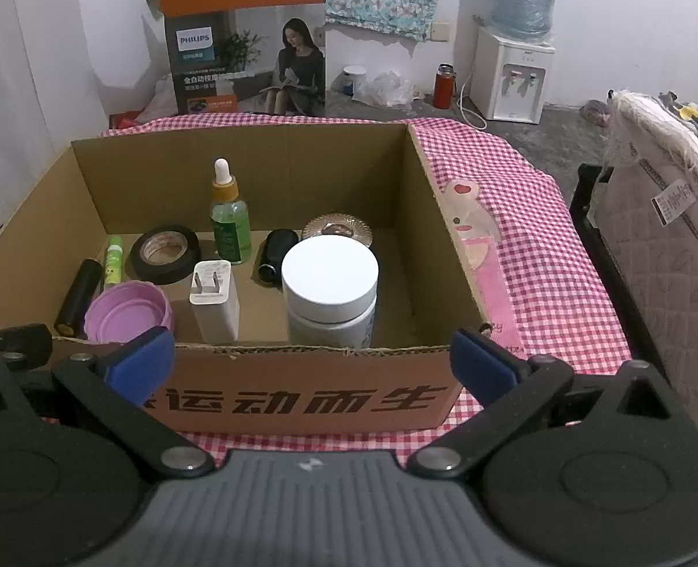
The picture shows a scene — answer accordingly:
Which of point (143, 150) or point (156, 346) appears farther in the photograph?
point (143, 150)

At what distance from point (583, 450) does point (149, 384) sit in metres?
0.10

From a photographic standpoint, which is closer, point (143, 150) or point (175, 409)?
point (175, 409)

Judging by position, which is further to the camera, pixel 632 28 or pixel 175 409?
pixel 632 28

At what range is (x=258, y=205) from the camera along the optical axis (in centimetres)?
38.7

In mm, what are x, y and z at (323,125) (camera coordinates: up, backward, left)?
(129, -337, 20)

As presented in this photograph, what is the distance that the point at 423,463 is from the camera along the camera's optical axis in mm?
60

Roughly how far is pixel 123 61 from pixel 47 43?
1.155ft

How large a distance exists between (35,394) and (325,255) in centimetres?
17.4

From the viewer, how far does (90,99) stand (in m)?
1.19

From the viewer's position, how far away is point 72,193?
32.6cm

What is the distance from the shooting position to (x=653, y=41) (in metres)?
1.50

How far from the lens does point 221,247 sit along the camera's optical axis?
0.36 meters

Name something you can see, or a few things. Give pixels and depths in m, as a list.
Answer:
- pink checked cloth [537, 247]: 0.389 m

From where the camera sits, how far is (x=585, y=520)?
0.144 ft

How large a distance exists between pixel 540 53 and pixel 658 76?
2.941ft

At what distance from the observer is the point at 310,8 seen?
3.189ft

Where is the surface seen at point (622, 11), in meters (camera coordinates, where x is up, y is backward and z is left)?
(1.201, -1.424, -1.334)
